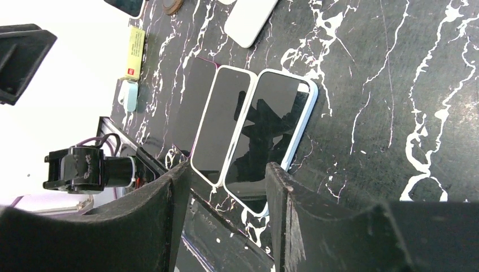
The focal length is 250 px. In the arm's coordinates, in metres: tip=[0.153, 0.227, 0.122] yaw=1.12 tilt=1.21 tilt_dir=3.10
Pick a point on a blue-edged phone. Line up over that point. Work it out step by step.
Blue-edged phone: pixel (272, 133)
Spot straight below the gripper: (320, 170)
Offset right in the image ≈ -0.046 m
Offset up in the image ≈ 0.039 m
Image right, in the arm's axes = (cos(yaw), sin(yaw)) = (cos(1.12), sin(1.12)) = (0.436, 0.900)
Image up, in the arm's axes = (-sin(yaw), cos(yaw)) = (-0.900, 0.436)
Move = offset right · image right + offset up · image up = -0.046 · (0.436, 0.900) + 0.039 · (-0.900, 0.436) = (-0.055, -0.024) m
New position = tip + move = (0.153, 0.227) + (-0.055, -0.024) = (0.098, 0.203) m
Distance to move = √((-0.055)² + (-0.024)²) = 0.060 m
Lined up before the move (within 0.02 m)? 0.060 ≥ 0.02, so no
